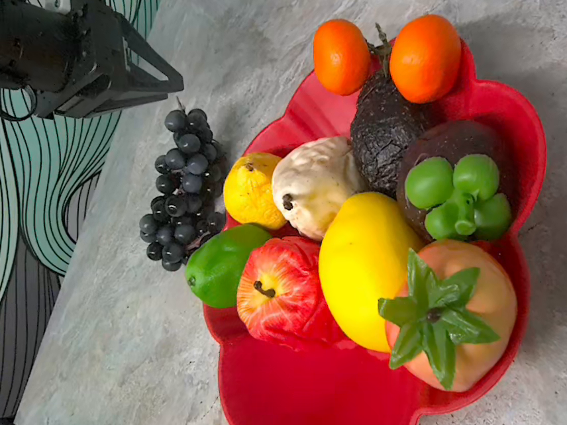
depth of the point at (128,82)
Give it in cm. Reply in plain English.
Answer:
From the look of it, the point at (128,82) is 40.3 centimetres from the camera.
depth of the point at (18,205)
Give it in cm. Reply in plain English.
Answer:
From the look of it, the point at (18,205) is 74.9 centimetres from the camera.
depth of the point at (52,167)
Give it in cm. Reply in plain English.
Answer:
From the look of it, the point at (52,167) is 77.8 centimetres from the camera.
